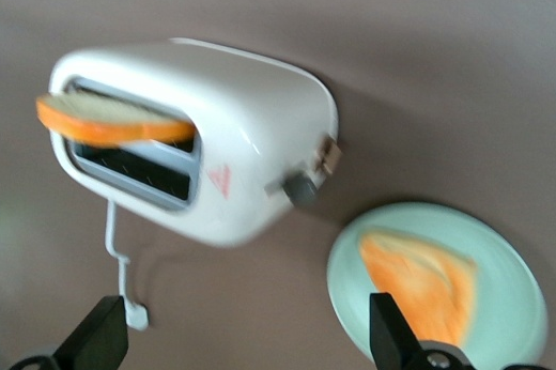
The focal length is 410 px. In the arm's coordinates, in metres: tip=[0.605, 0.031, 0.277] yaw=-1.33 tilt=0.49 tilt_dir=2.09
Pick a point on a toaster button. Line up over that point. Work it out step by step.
Toaster button: at (300, 188)
Going straight down, the gripper lands at: (399, 135)
Offset right in the picture ≈ -0.046 m
Offset up in the picture ≈ -0.016 m
Picture right, in the arm's axes = (cos(yaw), sin(yaw)) = (cos(-1.33), sin(-1.33)) = (0.238, -0.971)
Picture up, in the arm's axes = (-sin(yaw), cos(yaw)) = (0.971, 0.238)
Move = offset right × picture right + offset up × picture up = -0.046 × (0.238, -0.971) + (-0.016) × (0.971, 0.238) = (-0.026, 0.041) m
Target = tip + move = (0.605, 0.031) + (-0.026, 0.041) = (0.579, 0.072) m
Length of the move = √((-0.026)² + 0.041²) = 0.049 m
Lined up to begin with (within 0.02 m)? 0.049 ≥ 0.02, so no
